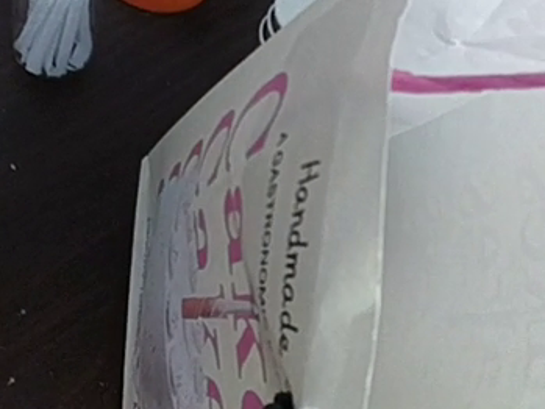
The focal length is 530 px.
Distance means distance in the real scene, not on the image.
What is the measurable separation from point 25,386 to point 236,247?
24.0 centimetres

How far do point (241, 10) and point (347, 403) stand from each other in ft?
1.70

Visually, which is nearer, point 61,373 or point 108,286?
point 61,373

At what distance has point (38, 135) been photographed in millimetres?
388

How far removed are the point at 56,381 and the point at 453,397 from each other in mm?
244

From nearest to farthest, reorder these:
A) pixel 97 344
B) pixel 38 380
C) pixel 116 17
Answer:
pixel 38 380 → pixel 97 344 → pixel 116 17

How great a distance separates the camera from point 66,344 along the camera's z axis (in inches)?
12.89

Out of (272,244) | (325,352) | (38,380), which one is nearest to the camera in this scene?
(325,352)

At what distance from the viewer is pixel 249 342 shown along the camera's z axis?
0.431 feet

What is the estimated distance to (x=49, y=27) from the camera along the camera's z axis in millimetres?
367

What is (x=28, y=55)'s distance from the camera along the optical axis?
0.39 metres

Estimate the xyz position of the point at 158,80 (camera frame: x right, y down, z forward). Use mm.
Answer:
(-103, -110, 456)

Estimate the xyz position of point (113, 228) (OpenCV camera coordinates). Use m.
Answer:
(-0.118, 0.019, 0.378)

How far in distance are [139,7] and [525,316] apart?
44.5cm

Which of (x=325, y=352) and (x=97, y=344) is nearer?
(x=325, y=352)

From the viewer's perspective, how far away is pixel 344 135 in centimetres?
10.9

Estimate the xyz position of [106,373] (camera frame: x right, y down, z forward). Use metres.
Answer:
(-0.111, 0.114, 0.329)

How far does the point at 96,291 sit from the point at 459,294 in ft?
0.80

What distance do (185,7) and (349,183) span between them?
460mm

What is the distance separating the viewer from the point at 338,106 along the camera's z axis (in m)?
0.12

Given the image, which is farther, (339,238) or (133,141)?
(133,141)

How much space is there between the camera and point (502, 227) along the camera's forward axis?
0.22 metres

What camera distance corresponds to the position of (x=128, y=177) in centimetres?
40.2
